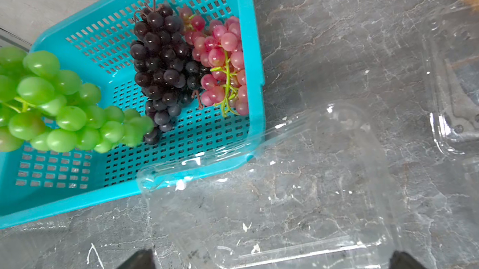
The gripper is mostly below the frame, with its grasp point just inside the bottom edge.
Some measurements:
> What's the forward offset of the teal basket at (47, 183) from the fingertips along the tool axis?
Around 194 millimetres
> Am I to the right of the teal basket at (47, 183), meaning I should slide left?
Yes
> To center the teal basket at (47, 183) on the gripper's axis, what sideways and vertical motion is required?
Left by 307 millimetres, down by 126 millimetres
